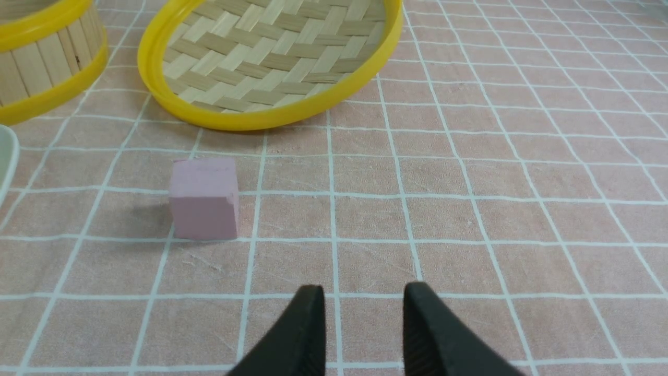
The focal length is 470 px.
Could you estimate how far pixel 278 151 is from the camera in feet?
1.126

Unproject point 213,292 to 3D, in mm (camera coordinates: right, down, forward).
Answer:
(-69, 51, 251)

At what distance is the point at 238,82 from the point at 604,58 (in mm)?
377

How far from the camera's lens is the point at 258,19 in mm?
433

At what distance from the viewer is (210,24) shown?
430mm

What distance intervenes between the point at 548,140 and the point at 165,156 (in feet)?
0.952

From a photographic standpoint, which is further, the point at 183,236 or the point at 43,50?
the point at 43,50

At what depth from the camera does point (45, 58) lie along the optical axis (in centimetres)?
34.2

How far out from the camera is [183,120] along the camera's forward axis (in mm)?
357

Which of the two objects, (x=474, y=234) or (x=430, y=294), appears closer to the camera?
(x=430, y=294)

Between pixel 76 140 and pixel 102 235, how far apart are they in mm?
100

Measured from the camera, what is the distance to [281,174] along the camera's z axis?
325 mm

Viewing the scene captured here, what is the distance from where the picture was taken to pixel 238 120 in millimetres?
338

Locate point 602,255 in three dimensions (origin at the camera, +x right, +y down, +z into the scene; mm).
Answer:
(158, 36, 291)

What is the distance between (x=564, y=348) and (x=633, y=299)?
0.196 feet

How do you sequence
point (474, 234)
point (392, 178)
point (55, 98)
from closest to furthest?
point (474, 234) < point (392, 178) < point (55, 98)

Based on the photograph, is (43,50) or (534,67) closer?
(43,50)

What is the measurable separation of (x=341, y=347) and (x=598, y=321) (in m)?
0.139

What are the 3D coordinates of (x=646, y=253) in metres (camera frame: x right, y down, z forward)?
(0.187, 0.035, 0.294)

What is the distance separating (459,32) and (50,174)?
412 millimetres

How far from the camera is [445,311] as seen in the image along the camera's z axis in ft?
0.325

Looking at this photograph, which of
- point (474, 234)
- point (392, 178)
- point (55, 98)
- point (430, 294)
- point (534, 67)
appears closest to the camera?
point (430, 294)

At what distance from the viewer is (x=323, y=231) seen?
289 millimetres
